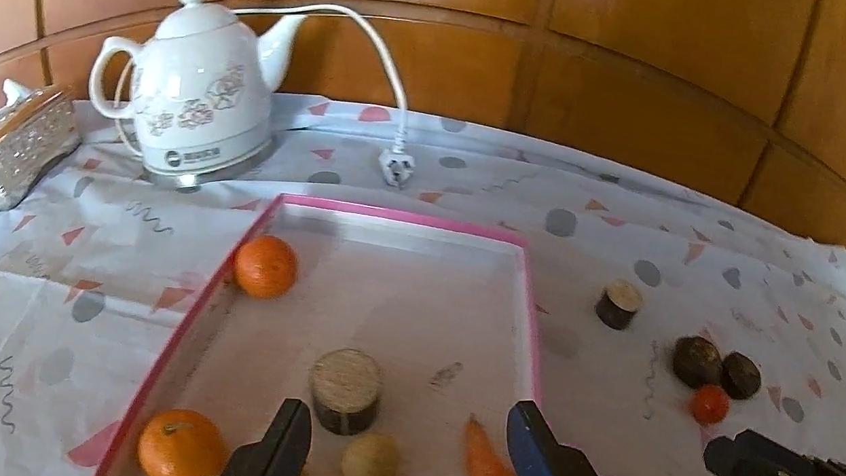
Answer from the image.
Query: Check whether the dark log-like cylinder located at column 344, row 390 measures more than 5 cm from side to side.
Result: nope
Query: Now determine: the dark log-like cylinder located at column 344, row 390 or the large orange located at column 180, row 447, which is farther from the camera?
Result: the dark log-like cylinder
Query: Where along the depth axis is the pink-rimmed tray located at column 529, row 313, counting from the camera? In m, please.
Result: 0.238 m
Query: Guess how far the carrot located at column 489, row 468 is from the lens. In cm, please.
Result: 17.7 cm
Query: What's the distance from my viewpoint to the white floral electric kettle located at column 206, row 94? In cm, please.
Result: 30.6 cm
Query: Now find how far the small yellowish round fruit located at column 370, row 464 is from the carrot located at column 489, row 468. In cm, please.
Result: 5.5 cm
